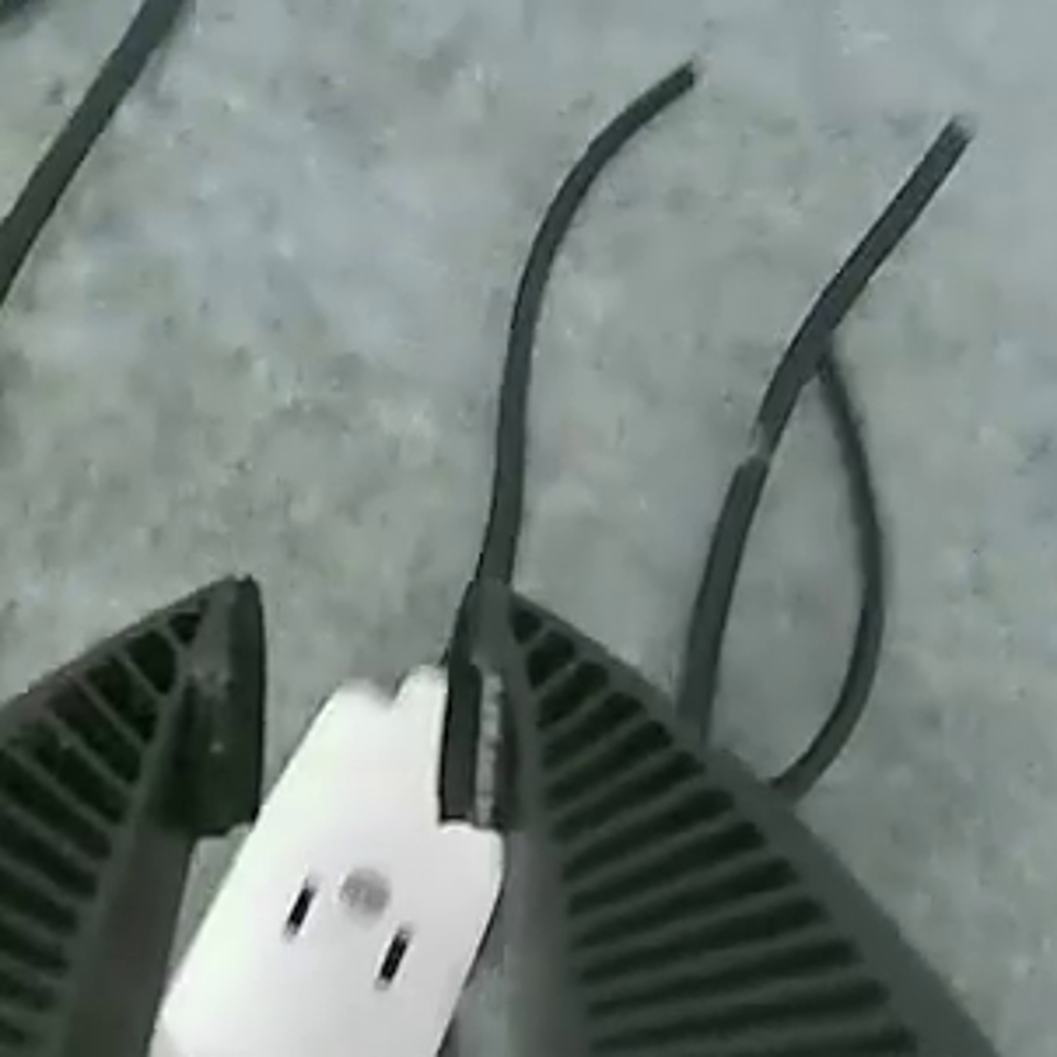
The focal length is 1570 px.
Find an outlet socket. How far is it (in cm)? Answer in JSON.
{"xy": [337, 943], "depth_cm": 18.4}
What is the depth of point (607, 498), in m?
0.24
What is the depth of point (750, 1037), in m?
0.08
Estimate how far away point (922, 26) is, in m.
0.33
